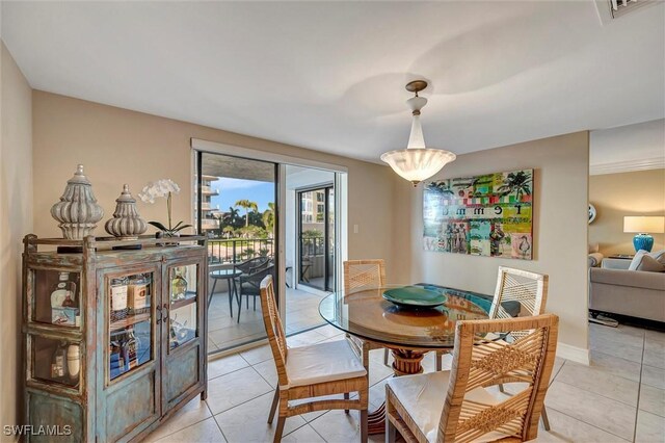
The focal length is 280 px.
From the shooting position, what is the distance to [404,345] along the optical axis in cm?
138

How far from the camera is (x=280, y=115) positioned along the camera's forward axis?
2.27 meters

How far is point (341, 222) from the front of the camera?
3838 millimetres

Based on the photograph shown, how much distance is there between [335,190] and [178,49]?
8.78 ft

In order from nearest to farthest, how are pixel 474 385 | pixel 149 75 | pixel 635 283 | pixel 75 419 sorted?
pixel 474 385 → pixel 75 419 → pixel 149 75 → pixel 635 283

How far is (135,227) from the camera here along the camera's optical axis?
170 centimetres

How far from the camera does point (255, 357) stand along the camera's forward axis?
8.87 ft

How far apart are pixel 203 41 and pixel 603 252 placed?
23.6ft

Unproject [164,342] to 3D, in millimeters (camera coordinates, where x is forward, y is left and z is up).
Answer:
(1712, 1040, -750)

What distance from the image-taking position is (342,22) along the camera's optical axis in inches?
47.7

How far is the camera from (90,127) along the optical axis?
198cm

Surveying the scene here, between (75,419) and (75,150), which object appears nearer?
(75,419)

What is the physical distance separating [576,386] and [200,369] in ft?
9.68

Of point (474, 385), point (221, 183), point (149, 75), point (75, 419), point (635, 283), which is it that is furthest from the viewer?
point (635, 283)

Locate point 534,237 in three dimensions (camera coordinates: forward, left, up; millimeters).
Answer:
(2965, -2170, -173)

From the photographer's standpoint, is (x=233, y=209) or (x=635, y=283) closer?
(x=233, y=209)

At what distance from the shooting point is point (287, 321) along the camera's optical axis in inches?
143

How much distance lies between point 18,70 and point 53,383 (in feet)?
5.60

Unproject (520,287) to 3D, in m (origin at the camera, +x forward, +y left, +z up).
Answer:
(2.08, -1.41, -0.50)

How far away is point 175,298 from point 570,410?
2872 mm

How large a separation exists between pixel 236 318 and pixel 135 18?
8.72 ft

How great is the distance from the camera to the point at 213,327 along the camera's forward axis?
285 centimetres

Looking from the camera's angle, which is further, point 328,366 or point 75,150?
point 75,150
